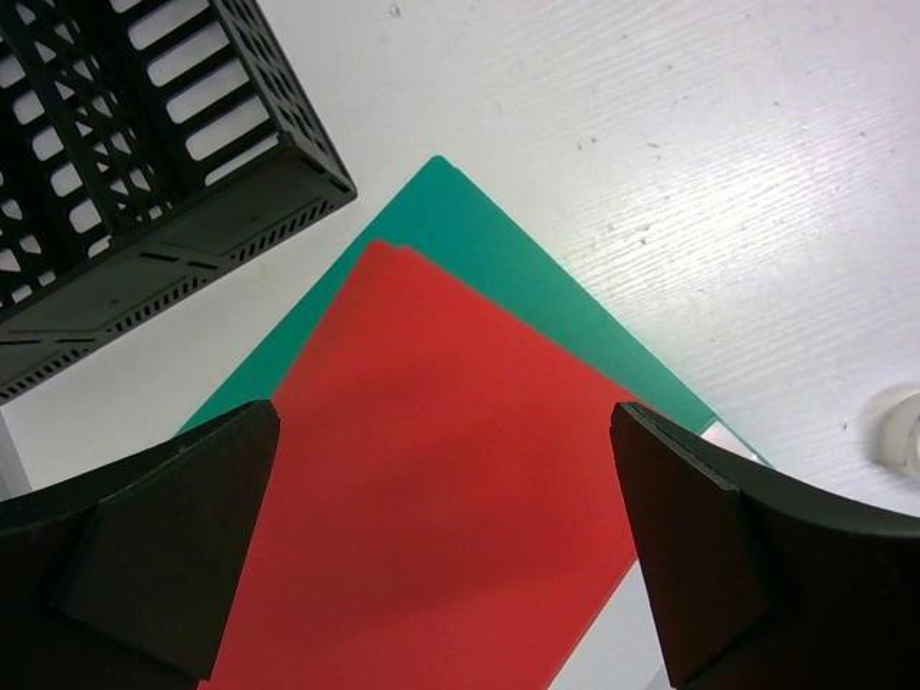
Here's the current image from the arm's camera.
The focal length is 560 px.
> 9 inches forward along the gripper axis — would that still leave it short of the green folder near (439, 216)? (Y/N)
N
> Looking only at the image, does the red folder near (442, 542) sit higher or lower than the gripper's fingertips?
The red folder near (442, 542) is lower in the image.
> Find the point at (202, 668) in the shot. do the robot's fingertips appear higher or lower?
In the shot, the robot's fingertips appear higher than the point at (202, 668).
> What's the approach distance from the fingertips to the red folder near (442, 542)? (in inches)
Around 0.9 inches forward.
